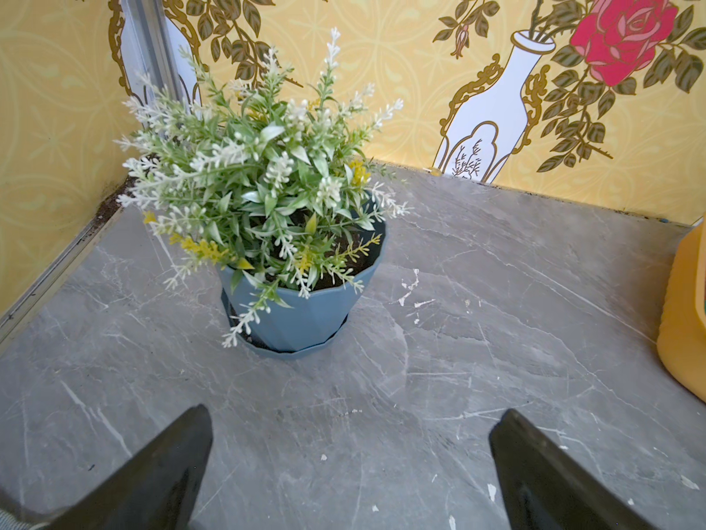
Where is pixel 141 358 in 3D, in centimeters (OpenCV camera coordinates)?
(-18.5, 7.7, 25.7)

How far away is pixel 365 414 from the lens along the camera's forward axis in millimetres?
265

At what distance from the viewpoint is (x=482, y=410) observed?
28.6 centimetres

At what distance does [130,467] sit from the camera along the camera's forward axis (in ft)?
0.22

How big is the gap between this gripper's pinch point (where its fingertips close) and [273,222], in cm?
10.6

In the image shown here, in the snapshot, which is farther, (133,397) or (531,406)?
(531,406)

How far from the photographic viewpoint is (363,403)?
0.27 meters

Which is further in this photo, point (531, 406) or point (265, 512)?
point (531, 406)

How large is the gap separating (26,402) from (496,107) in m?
0.64

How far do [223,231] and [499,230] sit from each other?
16.32 inches

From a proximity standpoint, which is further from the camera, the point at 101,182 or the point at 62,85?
the point at 101,182

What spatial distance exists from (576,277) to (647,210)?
13.16 inches

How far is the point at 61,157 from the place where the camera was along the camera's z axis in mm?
332

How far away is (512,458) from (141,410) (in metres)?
0.27

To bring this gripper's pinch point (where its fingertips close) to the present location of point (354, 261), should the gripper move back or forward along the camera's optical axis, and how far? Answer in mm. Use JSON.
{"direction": "forward", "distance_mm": 96}

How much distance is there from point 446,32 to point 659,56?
30.3 centimetres

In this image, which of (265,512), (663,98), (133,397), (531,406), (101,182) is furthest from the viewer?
(663,98)

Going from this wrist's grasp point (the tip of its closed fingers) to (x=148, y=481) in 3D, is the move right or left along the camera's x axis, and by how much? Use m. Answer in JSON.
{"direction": "left", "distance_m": 0.045}

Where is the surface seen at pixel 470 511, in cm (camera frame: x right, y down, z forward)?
(9.1, 17.9, 23.7)

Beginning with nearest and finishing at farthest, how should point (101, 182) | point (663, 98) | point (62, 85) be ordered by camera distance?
point (62, 85)
point (101, 182)
point (663, 98)

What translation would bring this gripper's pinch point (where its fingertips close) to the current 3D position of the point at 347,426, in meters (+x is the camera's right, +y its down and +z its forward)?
(-0.003, 0.081, 0.159)

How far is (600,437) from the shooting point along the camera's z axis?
29.0cm

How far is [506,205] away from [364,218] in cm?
41.4

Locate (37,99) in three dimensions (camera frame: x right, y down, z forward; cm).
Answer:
(-33.0, -16.1, 29.6)

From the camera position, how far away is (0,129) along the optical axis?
10.54 inches

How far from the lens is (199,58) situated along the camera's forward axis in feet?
1.47

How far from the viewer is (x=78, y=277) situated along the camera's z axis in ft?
0.96
